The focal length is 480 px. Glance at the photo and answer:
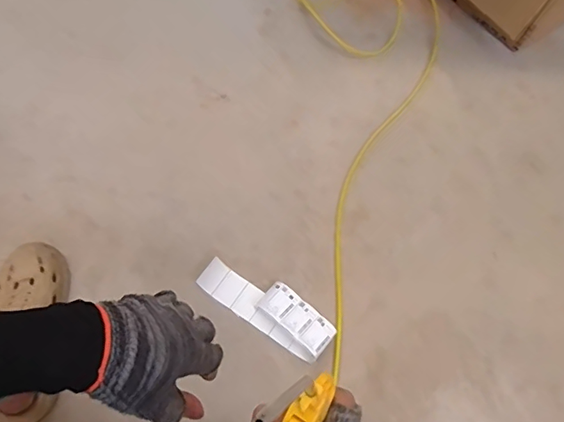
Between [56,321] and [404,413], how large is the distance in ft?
2.017

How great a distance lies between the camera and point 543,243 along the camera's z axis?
93.3cm

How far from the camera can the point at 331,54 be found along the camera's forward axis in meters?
1.109

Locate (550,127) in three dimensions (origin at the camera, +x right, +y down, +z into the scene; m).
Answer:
(0.578, -0.180, 1.027)

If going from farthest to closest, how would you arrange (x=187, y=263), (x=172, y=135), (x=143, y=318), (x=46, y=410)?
(x=172, y=135), (x=187, y=263), (x=46, y=410), (x=143, y=318)

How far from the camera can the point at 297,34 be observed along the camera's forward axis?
1123 mm

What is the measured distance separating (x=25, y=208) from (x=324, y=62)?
0.702 m

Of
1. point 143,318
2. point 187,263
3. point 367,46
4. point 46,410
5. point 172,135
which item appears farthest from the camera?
point 367,46

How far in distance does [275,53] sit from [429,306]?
2.153 feet

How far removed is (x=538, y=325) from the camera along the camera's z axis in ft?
2.868

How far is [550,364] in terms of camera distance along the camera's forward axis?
2.776 feet

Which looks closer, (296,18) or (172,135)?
(172,135)

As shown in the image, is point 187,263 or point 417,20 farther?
point 417,20

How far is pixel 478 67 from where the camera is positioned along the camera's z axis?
1.095 metres

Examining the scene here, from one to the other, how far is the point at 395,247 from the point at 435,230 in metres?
0.089

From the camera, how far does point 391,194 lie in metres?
0.954

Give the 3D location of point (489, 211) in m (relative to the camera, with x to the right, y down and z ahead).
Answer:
(0.410, 0.000, 0.947)

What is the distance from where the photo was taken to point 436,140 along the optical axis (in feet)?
3.333

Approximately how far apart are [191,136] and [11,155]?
0.348 metres

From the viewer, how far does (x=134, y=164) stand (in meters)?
0.948

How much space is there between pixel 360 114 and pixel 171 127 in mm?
408

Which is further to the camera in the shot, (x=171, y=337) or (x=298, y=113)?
(x=298, y=113)

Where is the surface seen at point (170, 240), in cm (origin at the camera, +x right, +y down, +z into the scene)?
(-20.6, 5.4, 88.2)
